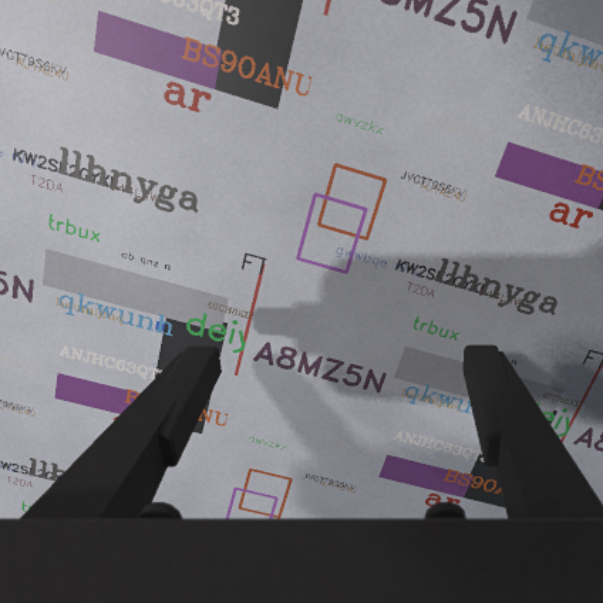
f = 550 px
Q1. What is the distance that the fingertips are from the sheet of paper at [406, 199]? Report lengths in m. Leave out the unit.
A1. 0.040

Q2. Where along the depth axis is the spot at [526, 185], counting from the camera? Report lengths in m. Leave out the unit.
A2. 0.130

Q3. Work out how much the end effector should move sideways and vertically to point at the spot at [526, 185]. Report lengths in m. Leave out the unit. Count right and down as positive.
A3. 0.043, -0.035

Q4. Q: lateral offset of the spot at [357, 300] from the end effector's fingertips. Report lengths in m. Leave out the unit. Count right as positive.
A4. 0.003

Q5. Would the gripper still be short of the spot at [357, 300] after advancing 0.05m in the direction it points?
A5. No.

